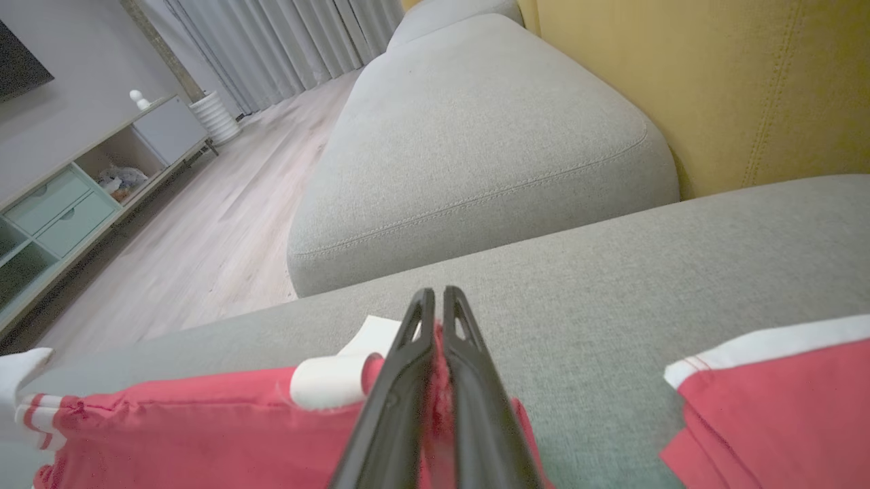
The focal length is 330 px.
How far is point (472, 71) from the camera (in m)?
0.648
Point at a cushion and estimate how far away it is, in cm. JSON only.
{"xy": [491, 151], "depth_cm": 43.4}
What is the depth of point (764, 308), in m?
0.176
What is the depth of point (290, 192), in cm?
154.6
